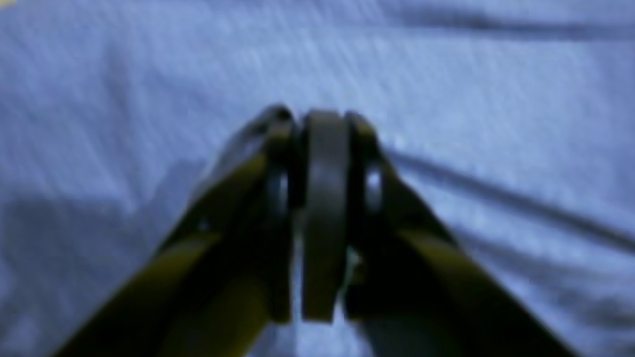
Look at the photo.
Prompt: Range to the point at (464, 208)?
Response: roughly 0.240 metres

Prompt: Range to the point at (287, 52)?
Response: roughly 0.241 metres

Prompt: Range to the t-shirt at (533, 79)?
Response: roughly 0.270 metres

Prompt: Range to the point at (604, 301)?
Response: roughly 0.249 metres

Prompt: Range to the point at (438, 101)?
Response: roughly 0.254 metres

